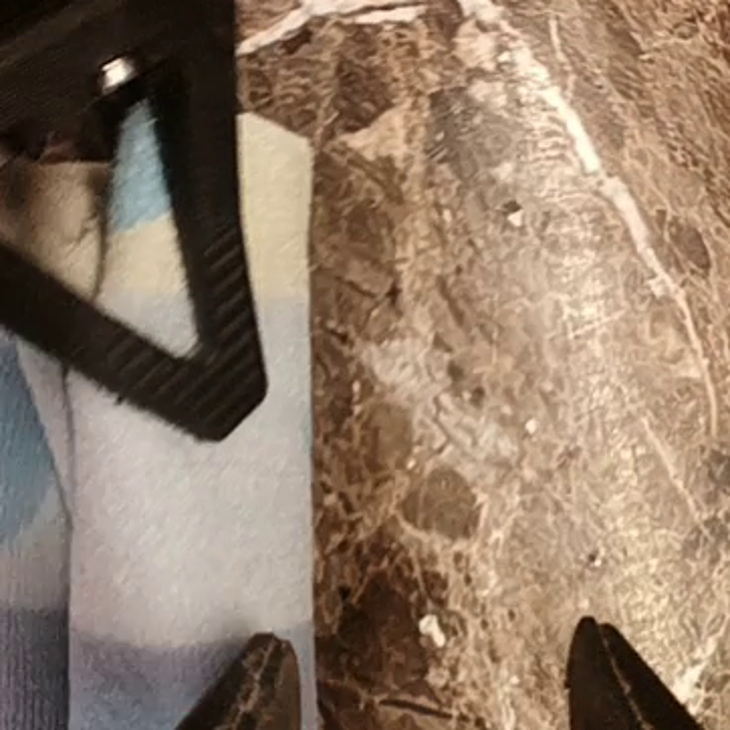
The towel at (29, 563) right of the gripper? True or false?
False.
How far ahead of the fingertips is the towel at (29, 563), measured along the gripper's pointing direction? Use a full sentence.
Along where the gripper points, the separation between its tips and the towel at (29, 563) is 21 mm.
